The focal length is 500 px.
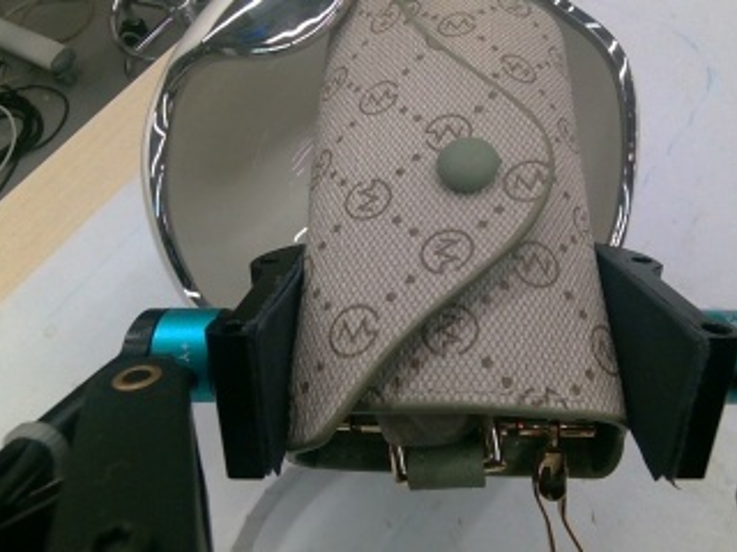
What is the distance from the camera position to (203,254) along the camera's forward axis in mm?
128

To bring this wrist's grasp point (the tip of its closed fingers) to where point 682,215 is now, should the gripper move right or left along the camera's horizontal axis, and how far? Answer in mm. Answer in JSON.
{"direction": "right", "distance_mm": 112}

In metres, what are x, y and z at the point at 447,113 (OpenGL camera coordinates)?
(0.013, 0.027, -0.081)

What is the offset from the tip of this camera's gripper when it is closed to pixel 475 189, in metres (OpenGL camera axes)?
(-0.002, 0.020, 0.038)

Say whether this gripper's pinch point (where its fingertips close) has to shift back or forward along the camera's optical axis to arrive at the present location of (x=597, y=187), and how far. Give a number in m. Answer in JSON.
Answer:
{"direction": "forward", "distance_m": 0.023}

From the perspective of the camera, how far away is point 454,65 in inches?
3.35

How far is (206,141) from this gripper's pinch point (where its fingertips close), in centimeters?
7.7

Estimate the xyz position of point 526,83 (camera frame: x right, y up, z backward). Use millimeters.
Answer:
(29, 35, -89)

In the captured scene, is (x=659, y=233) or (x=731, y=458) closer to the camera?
(x=731, y=458)

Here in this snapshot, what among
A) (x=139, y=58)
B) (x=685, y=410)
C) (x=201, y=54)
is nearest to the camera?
(x=685, y=410)

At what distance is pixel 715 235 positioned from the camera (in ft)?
0.628

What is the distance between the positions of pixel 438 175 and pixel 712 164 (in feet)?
0.618

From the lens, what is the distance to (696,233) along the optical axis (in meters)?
0.193

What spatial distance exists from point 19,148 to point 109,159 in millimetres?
1156

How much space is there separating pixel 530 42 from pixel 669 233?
13.8cm

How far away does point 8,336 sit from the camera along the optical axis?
0.238 meters

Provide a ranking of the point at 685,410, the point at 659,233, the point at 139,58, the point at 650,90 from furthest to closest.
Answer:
the point at 139,58
the point at 650,90
the point at 659,233
the point at 685,410

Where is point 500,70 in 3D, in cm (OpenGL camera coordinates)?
(2.4, 3.8, -8.9)

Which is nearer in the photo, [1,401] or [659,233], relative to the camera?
[659,233]

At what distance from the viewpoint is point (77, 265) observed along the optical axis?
9.68 inches

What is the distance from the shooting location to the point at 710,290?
0.603 ft

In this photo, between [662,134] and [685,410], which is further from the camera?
[662,134]

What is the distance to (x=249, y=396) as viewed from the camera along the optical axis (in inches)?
2.91

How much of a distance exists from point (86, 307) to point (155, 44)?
113.5 centimetres

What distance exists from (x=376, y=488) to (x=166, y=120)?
13.9 cm

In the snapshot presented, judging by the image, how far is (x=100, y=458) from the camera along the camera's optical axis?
0.057m

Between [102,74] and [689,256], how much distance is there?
1.382 meters
